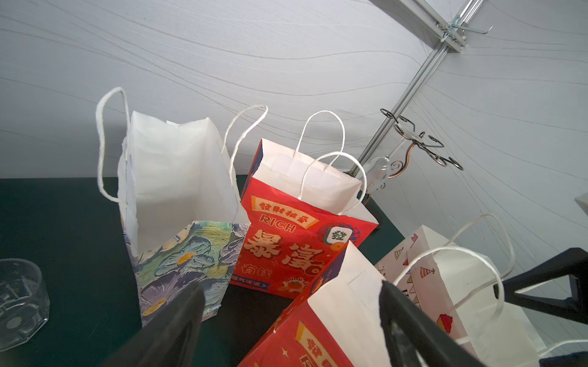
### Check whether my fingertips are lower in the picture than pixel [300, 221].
Yes.

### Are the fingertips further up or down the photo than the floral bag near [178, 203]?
In the photo, the fingertips appear further down.

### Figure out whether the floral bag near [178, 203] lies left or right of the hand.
The answer is left.

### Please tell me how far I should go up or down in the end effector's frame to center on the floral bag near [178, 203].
The gripper should go 13.8 cm down.

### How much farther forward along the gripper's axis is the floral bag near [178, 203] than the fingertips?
27.6 cm forward.

